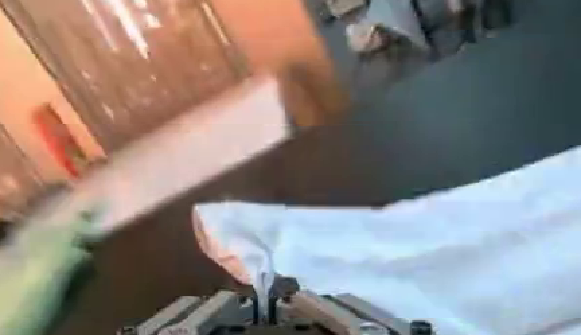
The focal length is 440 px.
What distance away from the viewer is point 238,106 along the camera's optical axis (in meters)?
0.978

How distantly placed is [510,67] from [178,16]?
1000mm

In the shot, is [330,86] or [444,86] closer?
[444,86]

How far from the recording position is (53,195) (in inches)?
47.46

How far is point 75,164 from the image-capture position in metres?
1.277

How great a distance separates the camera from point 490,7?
2466mm

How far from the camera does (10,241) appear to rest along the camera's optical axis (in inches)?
38.08

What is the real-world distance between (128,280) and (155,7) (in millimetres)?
975

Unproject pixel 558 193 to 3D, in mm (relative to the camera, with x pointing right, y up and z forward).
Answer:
(170, -17, 304)

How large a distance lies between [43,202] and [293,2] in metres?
0.871

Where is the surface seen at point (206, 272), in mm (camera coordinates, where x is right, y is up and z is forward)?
(-84, -104, 430)

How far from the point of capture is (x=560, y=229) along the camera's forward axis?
10.96 inches

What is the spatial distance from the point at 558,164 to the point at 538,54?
0.686 feet

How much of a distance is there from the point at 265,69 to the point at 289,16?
0.225 metres

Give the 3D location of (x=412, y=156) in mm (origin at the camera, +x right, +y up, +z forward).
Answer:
(112, 10, 432)

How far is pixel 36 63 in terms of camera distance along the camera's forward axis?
1.287 metres

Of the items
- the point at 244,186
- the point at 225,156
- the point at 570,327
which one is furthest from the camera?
the point at 225,156

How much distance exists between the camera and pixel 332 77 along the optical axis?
1.072m

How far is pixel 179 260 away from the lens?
47.6cm

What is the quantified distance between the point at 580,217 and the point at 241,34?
106.6 centimetres

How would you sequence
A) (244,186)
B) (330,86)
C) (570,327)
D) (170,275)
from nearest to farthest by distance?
(570,327)
(170,275)
(244,186)
(330,86)

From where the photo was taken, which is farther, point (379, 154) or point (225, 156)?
point (225, 156)

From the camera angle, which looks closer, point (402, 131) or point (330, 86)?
point (402, 131)
